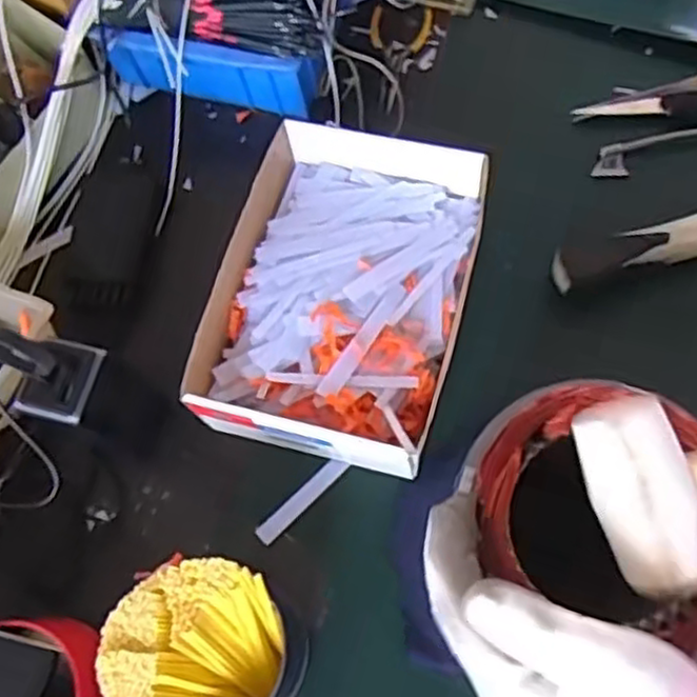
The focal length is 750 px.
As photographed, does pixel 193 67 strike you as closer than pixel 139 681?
No

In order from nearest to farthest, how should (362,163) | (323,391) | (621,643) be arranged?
(621,643) < (323,391) < (362,163)

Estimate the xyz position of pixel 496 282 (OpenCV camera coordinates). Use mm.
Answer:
(117, -52, 590)

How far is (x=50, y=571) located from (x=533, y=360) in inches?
15.92

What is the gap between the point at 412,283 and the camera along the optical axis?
57.4cm

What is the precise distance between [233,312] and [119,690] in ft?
0.88

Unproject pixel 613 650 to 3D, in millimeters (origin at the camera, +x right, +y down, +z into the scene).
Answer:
(104, 118, 292)

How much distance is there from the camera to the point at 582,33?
69.2cm

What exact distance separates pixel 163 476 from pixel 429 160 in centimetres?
32.5

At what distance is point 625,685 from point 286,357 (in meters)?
0.32

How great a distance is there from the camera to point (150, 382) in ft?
2.02

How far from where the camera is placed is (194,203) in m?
0.69

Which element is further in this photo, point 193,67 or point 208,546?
point 193,67

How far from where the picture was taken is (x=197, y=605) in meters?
0.46

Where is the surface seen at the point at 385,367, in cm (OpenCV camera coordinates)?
(2.7, 1.4, 54.6)

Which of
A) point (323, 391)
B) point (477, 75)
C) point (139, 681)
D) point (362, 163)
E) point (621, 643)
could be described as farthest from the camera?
point (477, 75)

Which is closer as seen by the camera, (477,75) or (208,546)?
(208,546)

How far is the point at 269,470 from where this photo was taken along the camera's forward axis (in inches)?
22.98

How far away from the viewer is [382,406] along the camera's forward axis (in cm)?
53.5

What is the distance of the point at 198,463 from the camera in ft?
1.95

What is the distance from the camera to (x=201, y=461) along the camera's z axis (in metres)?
0.59

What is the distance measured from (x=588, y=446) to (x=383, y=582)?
263mm

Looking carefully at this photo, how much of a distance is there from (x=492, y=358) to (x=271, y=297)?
0.597ft
